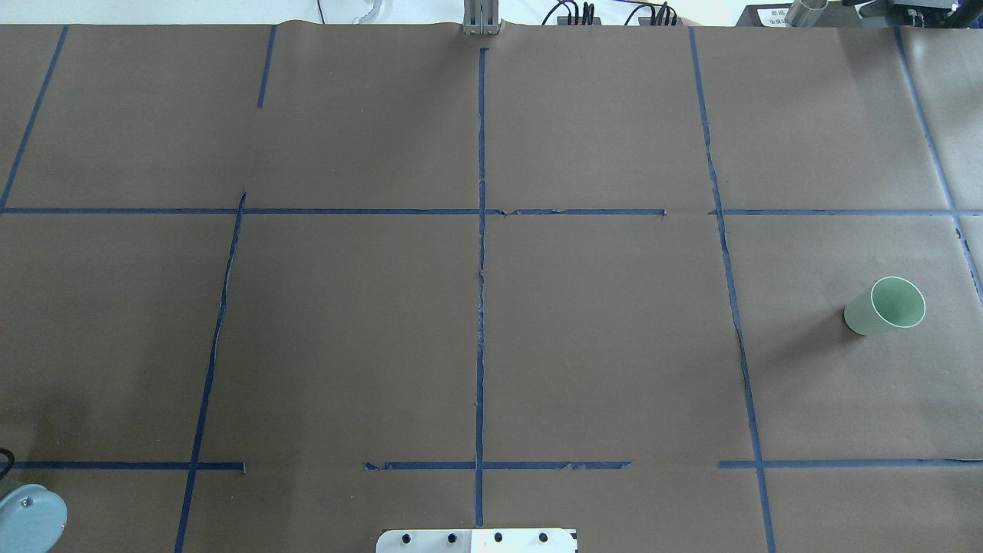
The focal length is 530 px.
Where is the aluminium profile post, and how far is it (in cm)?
(480, 18), 99.2 cm
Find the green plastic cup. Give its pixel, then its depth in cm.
(892, 301), 80.3 cm
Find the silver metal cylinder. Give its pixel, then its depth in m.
(802, 14), 1.076 m
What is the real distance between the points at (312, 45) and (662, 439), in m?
0.93
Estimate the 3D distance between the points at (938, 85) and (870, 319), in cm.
55.6
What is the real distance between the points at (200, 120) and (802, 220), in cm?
106.3
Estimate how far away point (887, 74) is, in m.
1.00
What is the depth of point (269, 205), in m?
0.90
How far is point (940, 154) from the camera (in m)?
0.94
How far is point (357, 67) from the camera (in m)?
1.00
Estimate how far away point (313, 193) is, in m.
0.90
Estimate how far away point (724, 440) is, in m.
0.77
